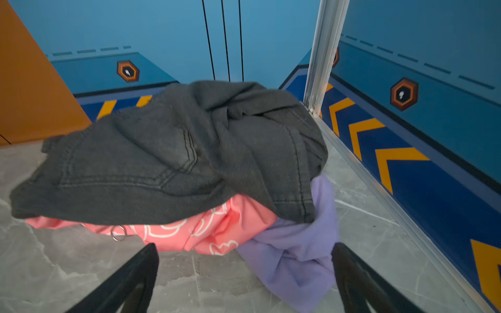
- Compute the distance from the fingertips to the grey jeans at (162,151). Use millimetres. Reply in plain English.
- From the end effector fingertips to the grey jeans at (162,151) it is 153 mm.
- Compute the lateral displacement of the pink garment at (216,230) from the center of the fingertips. Use millimetres. Reply in plain English.
- Measured sideways from the fingers, the position of the pink garment at (216,230) is 29 mm left.
- How much farther forward along the gripper's pointing direction is the pink garment at (216,230) than the fingertips in millimetres? Reply in plain English.
- Along the gripper's pointing direction, the pink garment at (216,230) lies ahead of the fingertips by 76 mm.
